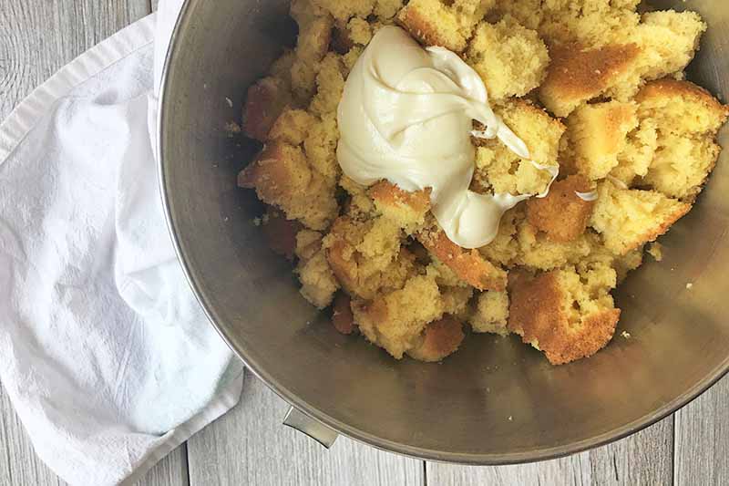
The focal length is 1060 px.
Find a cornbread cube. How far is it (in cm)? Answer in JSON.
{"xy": [562, 314], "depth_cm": 40.4}
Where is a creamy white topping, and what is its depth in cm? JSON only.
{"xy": [425, 132], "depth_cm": 39.3}
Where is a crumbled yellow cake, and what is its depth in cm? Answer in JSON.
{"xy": [633, 216], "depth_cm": 40.5}
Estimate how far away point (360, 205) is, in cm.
41.5
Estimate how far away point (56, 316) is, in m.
0.47
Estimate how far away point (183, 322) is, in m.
0.47
